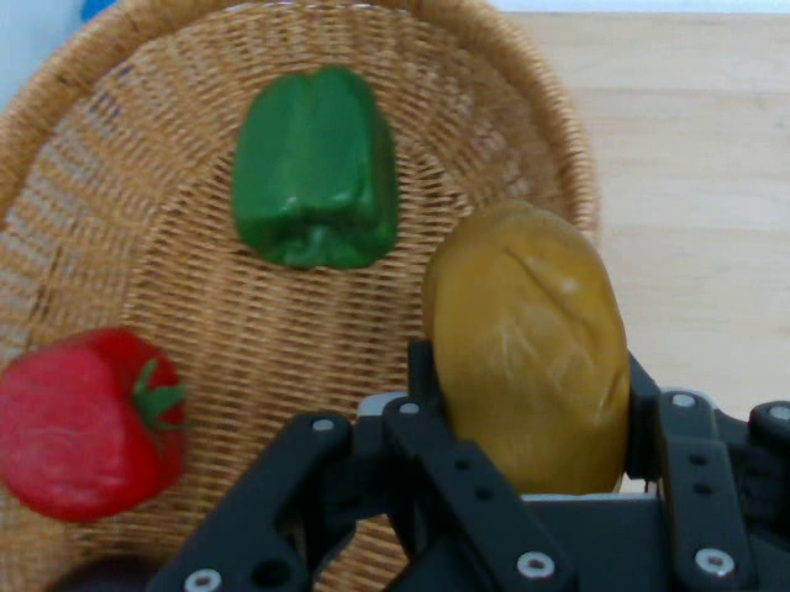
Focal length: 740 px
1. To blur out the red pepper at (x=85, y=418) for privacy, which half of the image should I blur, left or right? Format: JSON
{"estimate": "left"}
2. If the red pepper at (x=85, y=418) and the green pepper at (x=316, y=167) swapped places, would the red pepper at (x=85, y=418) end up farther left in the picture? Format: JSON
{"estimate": "no"}
